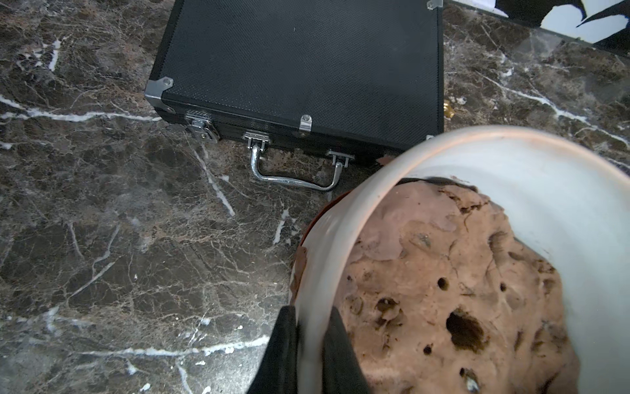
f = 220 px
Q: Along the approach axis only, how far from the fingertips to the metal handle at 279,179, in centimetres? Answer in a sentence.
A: The axial distance from the jaws to the metal handle at 279,179 is 16.8 centimetres.
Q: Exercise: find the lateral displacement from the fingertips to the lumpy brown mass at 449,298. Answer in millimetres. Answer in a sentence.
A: The left/right displacement of the lumpy brown mass at 449,298 relative to the tool tip is 75 millimetres right.
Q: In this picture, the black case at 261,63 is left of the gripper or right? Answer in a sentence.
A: To center on the black case at 261,63, the arm must translate left.
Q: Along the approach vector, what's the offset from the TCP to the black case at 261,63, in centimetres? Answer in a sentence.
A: In the gripper's forward direction, the gap from the tips to the black case at 261,63 measures 18.9 centimetres.
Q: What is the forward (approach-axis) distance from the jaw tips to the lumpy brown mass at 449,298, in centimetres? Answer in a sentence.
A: The along-axis distance from the fingertips to the lumpy brown mass at 449,298 works out to 1.8 centimetres.
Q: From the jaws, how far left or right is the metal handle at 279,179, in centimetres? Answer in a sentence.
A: The horizontal offset in the image from the tool tip to the metal handle at 279,179 is 3.4 centimetres left.
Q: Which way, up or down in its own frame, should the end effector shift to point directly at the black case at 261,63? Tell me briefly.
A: It's up.
